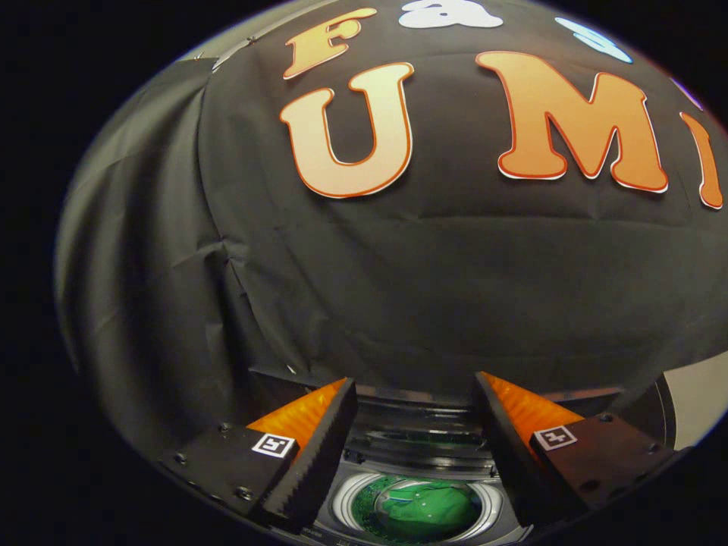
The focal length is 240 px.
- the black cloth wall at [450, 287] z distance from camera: 44.0 cm
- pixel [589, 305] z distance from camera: 31.6 cm
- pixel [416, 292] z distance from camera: 48.0 cm
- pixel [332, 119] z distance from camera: 37.4 cm
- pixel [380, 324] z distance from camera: 56.9 cm
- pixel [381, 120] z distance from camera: 33.8 cm
